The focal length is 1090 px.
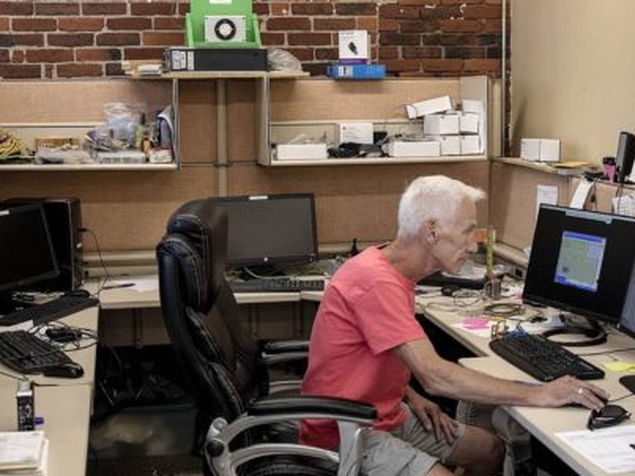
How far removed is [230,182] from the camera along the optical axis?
511cm

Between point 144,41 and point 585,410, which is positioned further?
point 144,41

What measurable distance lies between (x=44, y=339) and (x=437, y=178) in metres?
1.50

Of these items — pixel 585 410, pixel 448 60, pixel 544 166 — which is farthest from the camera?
pixel 448 60

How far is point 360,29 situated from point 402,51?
0.24m

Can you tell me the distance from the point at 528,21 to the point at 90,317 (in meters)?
2.54

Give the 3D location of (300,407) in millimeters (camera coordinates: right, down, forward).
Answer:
(-40, 417, 2700)

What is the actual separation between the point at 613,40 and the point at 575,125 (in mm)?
484

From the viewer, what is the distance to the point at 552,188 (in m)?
4.43

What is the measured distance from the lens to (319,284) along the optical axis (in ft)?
14.7

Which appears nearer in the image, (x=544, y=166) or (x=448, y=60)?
(x=544, y=166)

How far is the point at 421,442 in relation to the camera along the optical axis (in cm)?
310

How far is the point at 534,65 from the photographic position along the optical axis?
5148 mm

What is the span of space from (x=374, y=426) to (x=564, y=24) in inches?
98.3

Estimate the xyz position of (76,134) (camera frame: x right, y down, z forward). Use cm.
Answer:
(-107, -46, 500)

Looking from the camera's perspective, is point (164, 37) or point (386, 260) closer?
point (386, 260)

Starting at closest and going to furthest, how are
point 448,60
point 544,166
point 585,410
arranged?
point 585,410, point 544,166, point 448,60

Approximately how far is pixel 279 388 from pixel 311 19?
255cm

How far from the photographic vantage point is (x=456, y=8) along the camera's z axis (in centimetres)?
544

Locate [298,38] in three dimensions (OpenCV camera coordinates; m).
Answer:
(-0.09, -0.97, 5.35)

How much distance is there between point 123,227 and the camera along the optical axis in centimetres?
508

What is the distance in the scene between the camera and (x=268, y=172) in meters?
5.14

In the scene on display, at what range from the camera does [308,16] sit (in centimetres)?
534
